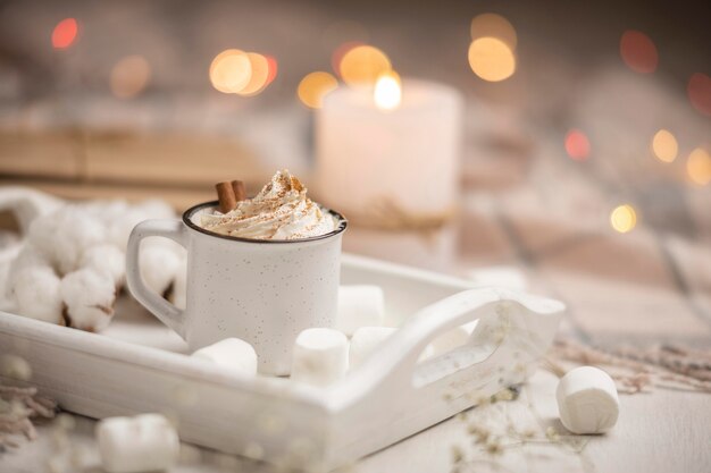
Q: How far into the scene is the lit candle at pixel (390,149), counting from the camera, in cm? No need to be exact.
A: about 101 centimeters
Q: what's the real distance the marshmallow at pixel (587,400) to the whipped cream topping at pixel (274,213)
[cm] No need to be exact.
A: about 17 centimeters
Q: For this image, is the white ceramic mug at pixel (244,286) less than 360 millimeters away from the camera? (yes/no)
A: no
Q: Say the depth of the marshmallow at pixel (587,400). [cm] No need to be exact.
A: about 74 centimeters
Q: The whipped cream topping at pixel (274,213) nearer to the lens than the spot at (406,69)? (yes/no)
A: yes
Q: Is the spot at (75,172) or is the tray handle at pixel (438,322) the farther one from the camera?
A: the spot at (75,172)
